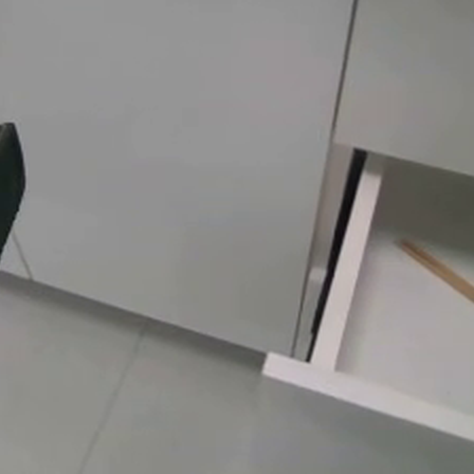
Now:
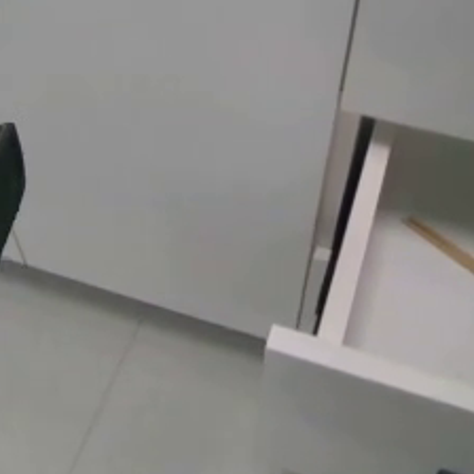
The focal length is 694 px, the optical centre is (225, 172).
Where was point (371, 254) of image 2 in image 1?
[364, 279]
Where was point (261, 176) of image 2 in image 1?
[258, 202]
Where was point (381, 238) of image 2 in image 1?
[375, 260]
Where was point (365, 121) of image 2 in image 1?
[357, 153]
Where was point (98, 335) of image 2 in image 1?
[101, 347]
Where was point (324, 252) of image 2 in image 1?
[320, 273]
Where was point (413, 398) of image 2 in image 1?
[400, 422]
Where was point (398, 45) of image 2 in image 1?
[388, 85]
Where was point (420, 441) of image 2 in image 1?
[407, 460]
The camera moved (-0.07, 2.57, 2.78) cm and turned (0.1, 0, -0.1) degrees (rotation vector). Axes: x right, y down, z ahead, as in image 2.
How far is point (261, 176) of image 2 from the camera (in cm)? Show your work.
Match in image 1: (258, 202)
Lens distortion: small
With the camera's turn undone = (258, 202) rotated by (-0.1, 0, 0.1) degrees = (258, 203)
Parallax in y = 203 - 176 = 27 px
Pixels from centre = 203 - 172 = 31 px
Depth = (focal length · move down - pixels from centre · move ahead) / parallax = (694 · 2.57 - 31 · 2.78) / 27 = (1783.58 - 86.18) / 27 = 1697.4 / 27 = 62.9 cm
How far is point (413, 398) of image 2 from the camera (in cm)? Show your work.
Match in image 1: (400, 422)
Lens distortion: small
With the camera's turn undone = (400, 422) rotated by (-0.1, 0, 0.1) degrees = (400, 424)
Parallax in y = 424 - 398 = 26 px
Pixels from centre = 424 - 172 = 252 px
Depth = (focal length · move down - pixels from centre · move ahead) / parallax = (694 · 2.57 - 252 · 2.78) / 26 = (1783.58 - 700.56) / 26 = 1083.02 / 26 = 41.7 cm
